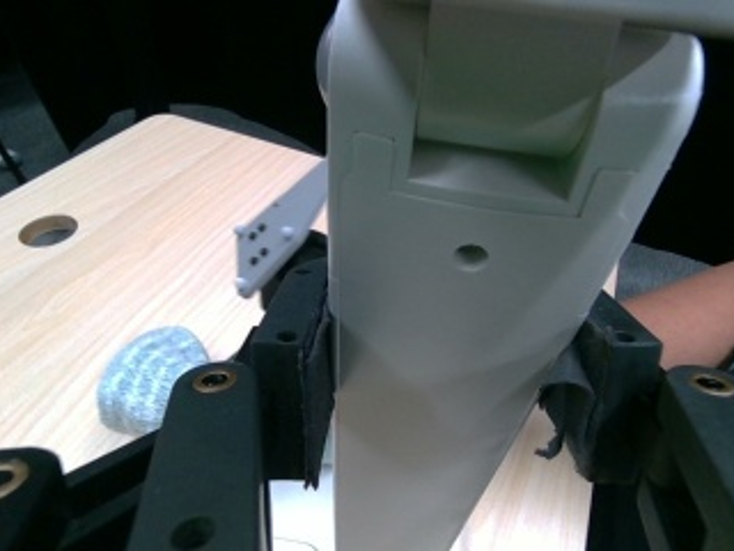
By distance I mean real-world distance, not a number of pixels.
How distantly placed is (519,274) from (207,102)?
1.497 metres

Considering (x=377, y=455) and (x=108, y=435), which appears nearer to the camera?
(x=377, y=455)

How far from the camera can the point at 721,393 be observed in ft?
0.220

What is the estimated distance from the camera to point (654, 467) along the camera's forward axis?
0.235 feet

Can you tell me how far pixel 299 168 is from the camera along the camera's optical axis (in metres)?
0.587

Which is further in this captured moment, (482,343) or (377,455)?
(377,455)

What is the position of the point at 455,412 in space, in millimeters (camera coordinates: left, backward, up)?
(-17, -96, -27)

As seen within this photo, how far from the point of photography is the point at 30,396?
0.357 meters

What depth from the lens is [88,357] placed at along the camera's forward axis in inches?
15.07

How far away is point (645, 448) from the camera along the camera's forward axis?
74 mm

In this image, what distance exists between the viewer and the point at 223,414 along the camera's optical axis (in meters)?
0.066

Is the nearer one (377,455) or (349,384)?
(349,384)

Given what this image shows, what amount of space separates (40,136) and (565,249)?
2083 millimetres

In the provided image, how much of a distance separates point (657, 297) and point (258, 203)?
15.32 inches

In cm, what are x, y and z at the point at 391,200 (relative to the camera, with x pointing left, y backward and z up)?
(-0.3, -6.9, 1.0)

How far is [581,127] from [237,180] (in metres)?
0.537

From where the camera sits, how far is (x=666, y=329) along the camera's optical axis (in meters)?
0.270
